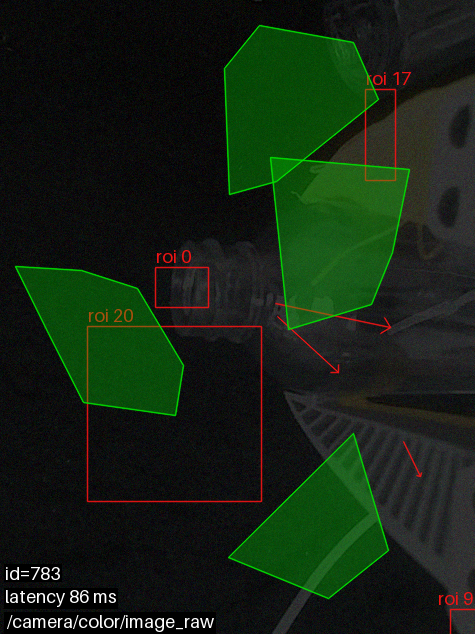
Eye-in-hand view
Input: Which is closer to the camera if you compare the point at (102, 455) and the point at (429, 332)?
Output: The point at (429, 332)
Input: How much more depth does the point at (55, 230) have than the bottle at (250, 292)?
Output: 51 mm
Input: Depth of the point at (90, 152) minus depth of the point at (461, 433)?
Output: 74 mm
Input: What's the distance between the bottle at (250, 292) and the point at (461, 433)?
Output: 49 mm
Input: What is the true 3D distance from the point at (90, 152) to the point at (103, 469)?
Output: 102 mm
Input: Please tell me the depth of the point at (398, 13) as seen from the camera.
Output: 139 mm
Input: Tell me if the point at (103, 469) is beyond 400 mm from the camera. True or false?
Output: False
